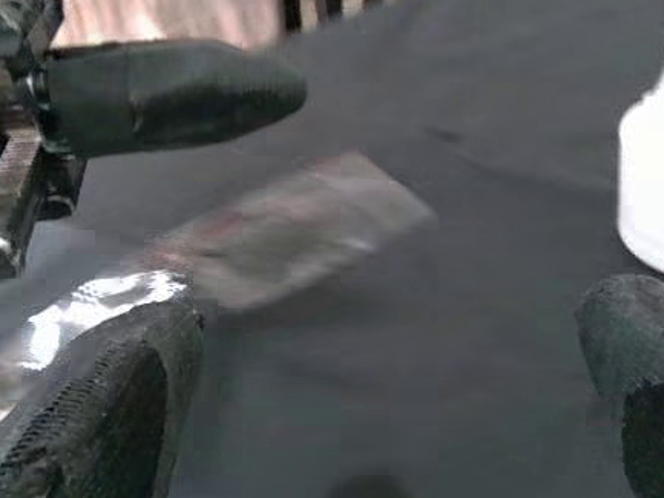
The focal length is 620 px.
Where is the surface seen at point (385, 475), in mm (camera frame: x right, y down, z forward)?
(14, 59, 162)

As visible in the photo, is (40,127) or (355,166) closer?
(40,127)

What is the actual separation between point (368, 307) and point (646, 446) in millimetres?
130

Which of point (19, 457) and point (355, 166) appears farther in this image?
point (355, 166)

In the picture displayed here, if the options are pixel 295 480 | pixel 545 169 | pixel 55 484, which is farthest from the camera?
pixel 545 169

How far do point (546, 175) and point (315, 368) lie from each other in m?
0.12

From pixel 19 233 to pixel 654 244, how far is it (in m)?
0.17

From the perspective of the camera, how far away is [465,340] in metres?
0.19

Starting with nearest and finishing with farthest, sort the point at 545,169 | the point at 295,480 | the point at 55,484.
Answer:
1. the point at 55,484
2. the point at 295,480
3. the point at 545,169

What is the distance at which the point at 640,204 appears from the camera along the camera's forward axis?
178mm

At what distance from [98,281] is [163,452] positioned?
0.17 m

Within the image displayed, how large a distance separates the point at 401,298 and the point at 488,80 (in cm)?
15.0

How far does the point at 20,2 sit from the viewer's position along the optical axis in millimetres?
172

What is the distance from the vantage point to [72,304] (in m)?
0.23

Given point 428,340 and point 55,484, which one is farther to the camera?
point 428,340

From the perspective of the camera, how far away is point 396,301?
0.21 metres

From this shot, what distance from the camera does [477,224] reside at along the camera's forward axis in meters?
0.23

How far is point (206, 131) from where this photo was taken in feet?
0.62

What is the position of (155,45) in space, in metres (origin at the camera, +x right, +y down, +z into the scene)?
(-0.050, -0.058, 0.177)

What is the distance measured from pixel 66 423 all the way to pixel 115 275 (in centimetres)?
18.4

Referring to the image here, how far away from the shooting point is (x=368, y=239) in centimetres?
23.2

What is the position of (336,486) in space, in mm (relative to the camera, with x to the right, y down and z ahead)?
(1, 62, 163)

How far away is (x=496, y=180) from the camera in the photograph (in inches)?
9.57
